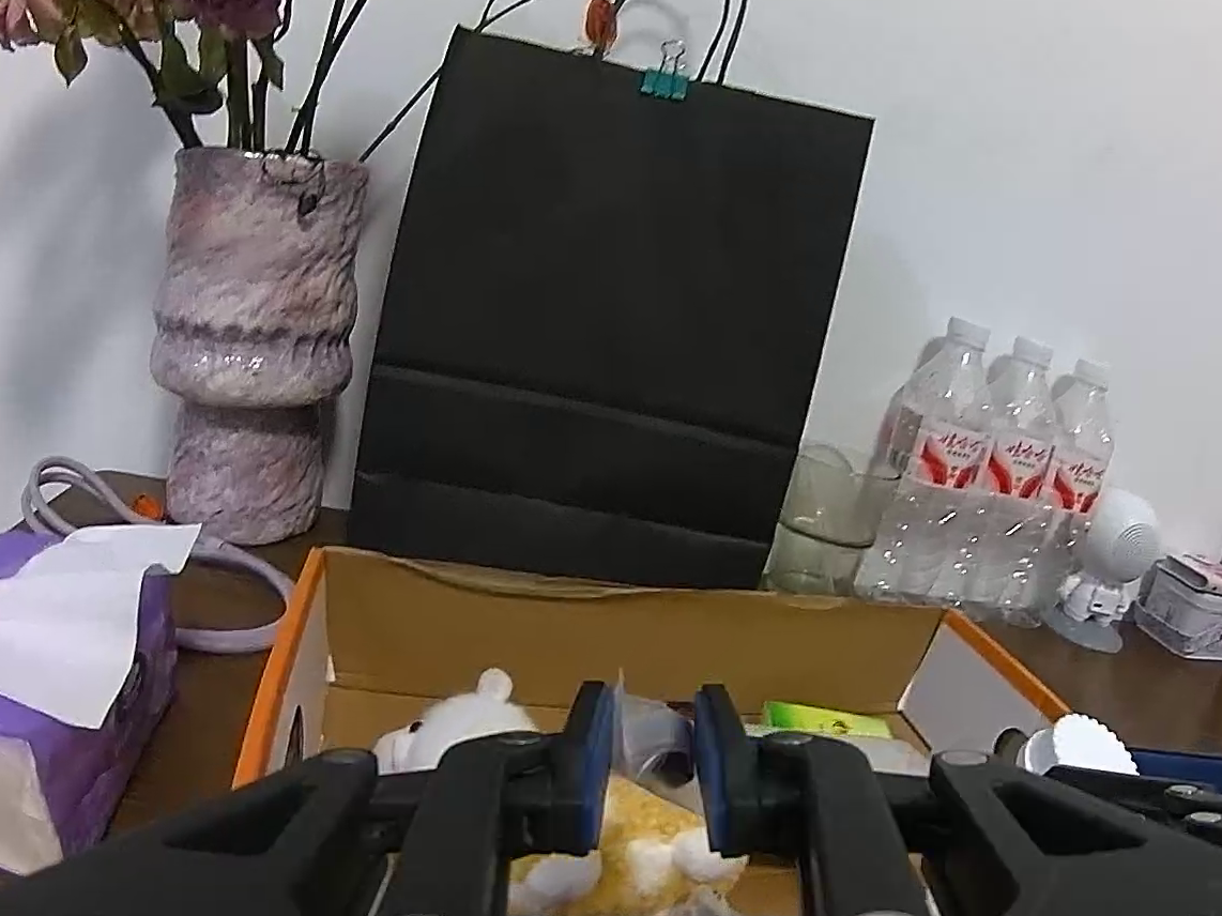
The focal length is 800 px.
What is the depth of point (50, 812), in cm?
18.2
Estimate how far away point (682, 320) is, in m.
0.449
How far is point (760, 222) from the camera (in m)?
0.434
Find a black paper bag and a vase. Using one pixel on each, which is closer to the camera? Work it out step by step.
Black paper bag: pixel (615, 277), depth ≈ 44.1 cm
Vase: pixel (259, 287), depth ≈ 39.7 cm
Comparison: 39.7 < 44.1
Closer: vase
